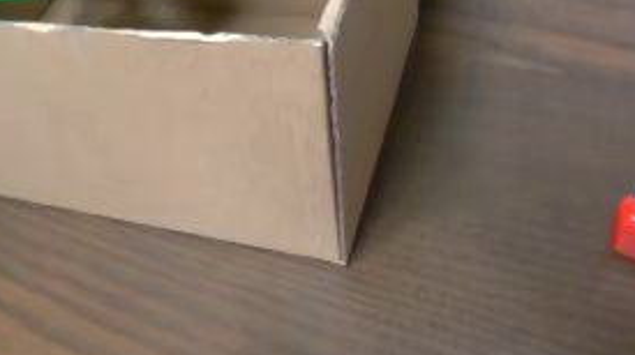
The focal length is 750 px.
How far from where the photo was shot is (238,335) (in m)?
0.245

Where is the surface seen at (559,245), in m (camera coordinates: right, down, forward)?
(0.078, 0.022, 0.262)

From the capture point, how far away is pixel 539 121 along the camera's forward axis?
29.9 centimetres

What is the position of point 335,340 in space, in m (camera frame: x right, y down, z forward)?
(0.005, 0.052, 0.242)

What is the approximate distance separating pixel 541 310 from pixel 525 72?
11.0 cm

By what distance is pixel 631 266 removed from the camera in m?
0.255

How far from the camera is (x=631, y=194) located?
27.4cm

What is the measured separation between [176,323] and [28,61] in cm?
9.9

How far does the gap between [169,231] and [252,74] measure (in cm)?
9.9

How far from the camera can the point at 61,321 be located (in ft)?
0.821

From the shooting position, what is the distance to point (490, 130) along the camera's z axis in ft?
0.976

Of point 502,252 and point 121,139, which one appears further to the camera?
point 502,252

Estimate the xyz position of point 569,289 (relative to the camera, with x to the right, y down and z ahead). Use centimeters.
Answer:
(7.8, 3.5, 25.1)

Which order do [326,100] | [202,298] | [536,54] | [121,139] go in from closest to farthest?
[326,100], [121,139], [202,298], [536,54]

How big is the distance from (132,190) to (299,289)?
6.7cm

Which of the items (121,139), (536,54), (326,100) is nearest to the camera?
(326,100)

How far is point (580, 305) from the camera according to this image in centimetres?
24.7

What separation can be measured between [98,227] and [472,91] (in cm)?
15.7

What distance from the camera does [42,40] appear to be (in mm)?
202

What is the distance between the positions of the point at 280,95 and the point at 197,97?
0.025 metres

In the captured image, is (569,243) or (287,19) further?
(287,19)

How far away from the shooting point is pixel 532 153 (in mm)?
289

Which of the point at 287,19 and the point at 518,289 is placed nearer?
the point at 518,289
